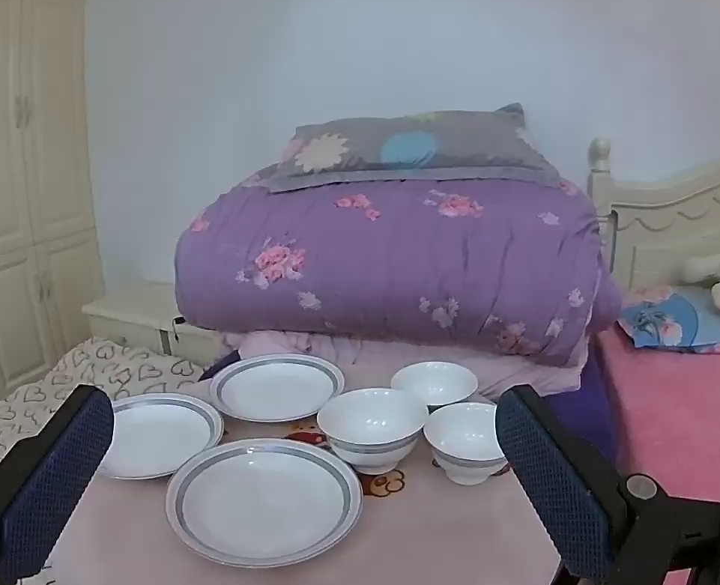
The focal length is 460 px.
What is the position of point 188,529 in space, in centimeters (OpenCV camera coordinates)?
(-15.8, 23.6, 38.3)

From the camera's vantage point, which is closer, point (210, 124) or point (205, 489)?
point (205, 489)

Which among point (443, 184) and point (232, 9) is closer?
point (443, 184)

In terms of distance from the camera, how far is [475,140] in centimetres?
110.4

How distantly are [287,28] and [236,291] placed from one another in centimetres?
108.1

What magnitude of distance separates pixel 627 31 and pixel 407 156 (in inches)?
35.84

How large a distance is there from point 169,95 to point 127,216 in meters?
0.624

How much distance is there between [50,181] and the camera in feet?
5.777

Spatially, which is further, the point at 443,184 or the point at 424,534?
the point at 443,184

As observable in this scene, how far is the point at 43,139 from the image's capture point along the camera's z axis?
5.522 ft

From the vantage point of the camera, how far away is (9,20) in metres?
1.349

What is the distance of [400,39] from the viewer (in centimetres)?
137.3

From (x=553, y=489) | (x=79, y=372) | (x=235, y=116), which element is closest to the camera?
(x=553, y=489)

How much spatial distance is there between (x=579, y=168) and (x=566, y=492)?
1478 millimetres

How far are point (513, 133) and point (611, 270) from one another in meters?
0.577

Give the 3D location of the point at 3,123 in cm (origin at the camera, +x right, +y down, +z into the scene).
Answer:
(-154.2, -71.5, 145.7)

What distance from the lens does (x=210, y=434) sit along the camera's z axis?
0.561 metres

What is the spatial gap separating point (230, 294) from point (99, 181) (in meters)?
1.501

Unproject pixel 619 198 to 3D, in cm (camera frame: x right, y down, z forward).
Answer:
(83.4, -27.5, 127.0)

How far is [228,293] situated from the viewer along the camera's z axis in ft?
3.265

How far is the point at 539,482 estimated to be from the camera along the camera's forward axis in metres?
0.092

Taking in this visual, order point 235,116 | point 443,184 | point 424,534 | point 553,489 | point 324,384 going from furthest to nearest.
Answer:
1. point 235,116
2. point 443,184
3. point 324,384
4. point 424,534
5. point 553,489

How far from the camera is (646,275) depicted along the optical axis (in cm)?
130.0
